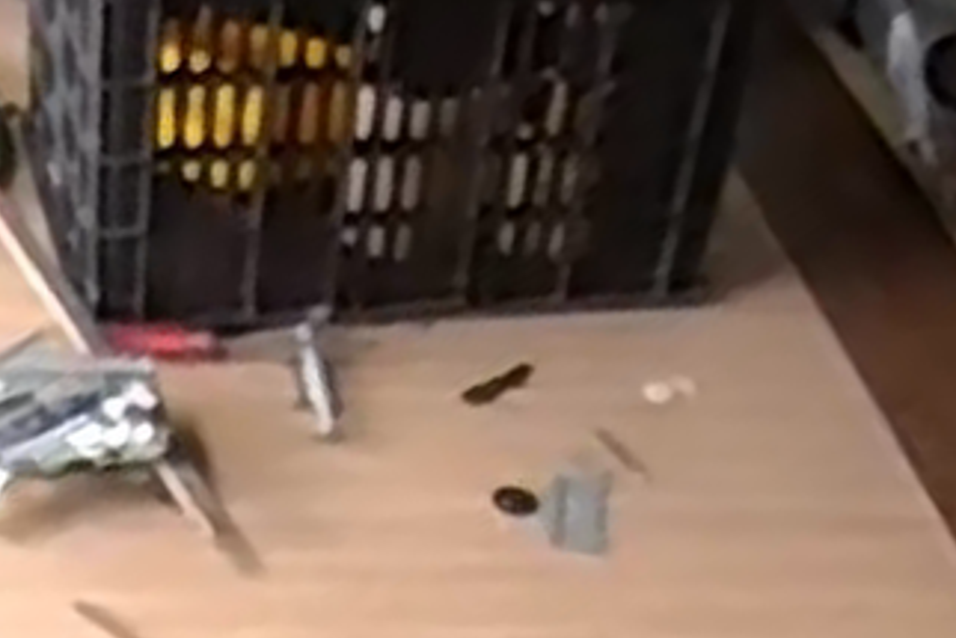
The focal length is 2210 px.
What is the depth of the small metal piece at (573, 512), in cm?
145.2
